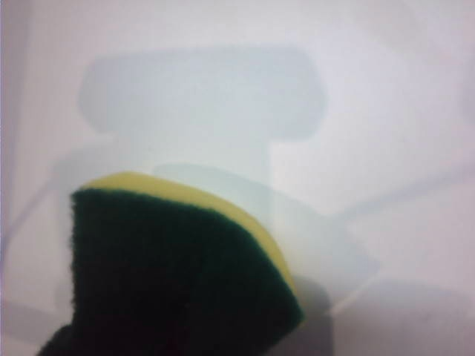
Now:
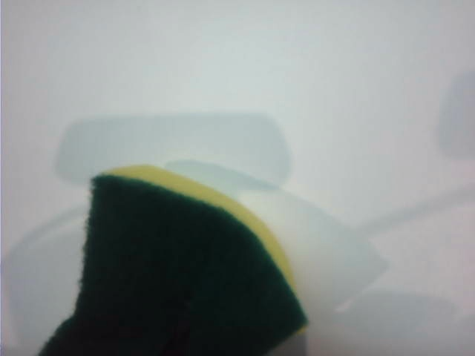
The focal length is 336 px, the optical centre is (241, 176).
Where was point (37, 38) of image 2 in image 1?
out of view
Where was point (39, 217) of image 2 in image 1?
out of view
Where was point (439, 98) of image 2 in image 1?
out of view
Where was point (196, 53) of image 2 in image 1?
out of view
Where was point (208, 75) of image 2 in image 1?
out of view
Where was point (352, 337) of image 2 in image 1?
out of view
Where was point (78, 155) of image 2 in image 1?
out of view
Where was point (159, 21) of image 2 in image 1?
out of view
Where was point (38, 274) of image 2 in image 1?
out of view
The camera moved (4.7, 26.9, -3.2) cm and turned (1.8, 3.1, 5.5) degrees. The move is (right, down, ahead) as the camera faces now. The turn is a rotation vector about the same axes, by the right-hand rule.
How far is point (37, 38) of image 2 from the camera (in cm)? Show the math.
Same point in image 1: out of view, so can't triangulate
Depth by eye ≈ 13.9 cm
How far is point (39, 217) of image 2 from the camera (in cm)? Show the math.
Same point in image 1: out of view, so can't triangulate
Depth by eye ≈ 13.6 cm
